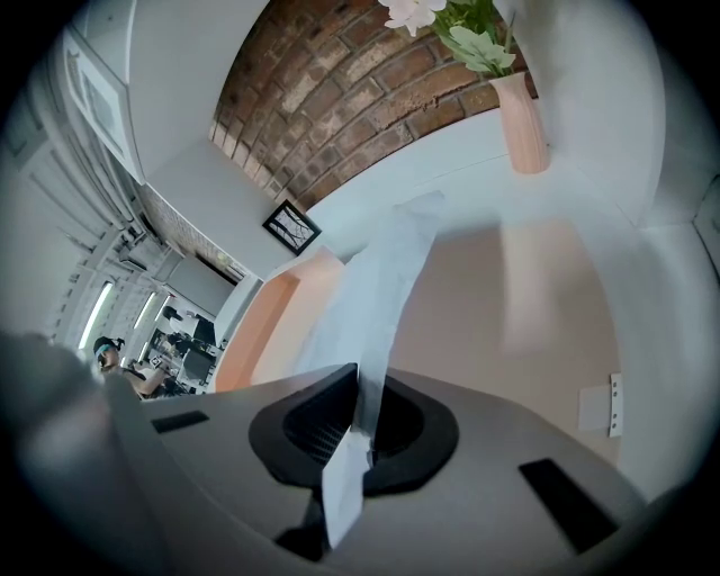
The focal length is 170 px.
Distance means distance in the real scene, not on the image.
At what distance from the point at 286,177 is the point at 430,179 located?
463mm

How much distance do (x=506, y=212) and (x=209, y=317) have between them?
108.85 inches

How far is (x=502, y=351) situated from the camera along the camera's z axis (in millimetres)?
91

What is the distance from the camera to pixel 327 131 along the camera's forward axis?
0.341 meters

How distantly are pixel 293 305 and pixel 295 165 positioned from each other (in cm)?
43.2

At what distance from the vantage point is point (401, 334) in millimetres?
152

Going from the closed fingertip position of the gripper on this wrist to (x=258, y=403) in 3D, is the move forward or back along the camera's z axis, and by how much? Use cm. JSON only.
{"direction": "back", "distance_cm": 4.9}

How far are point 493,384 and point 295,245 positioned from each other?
1.894 feet

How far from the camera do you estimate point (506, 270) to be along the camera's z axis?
12.0 cm

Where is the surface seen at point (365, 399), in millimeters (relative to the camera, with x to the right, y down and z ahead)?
(3, 70, 89)

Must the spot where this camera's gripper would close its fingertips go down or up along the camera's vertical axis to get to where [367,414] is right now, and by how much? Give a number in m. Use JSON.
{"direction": "down", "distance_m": 0.025}

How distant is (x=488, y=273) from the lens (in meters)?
0.130

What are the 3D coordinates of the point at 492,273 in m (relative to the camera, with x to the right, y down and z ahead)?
(0.116, -0.007, 0.127)

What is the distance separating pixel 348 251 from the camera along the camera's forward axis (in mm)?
330

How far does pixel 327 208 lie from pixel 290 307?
0.982 ft

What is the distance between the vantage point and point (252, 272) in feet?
1.473

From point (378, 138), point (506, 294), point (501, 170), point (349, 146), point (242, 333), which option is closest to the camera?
point (506, 294)

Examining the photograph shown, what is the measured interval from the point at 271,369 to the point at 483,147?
1.719ft

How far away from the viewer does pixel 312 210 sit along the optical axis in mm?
492

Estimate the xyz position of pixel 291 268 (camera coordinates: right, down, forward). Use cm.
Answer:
(-13.8, -2.8, 33.2)

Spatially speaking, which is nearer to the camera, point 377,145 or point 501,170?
point 501,170

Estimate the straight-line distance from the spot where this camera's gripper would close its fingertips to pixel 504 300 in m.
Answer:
0.126

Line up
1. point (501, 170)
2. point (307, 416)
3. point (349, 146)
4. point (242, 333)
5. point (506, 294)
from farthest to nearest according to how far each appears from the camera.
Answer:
1. point (349, 146)
2. point (242, 333)
3. point (501, 170)
4. point (506, 294)
5. point (307, 416)

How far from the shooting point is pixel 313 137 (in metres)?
0.363

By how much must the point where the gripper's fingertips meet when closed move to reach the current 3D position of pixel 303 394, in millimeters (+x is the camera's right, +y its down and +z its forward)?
(-19, -1, -38)

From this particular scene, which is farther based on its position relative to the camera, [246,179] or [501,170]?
[246,179]

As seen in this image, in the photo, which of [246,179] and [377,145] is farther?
[246,179]
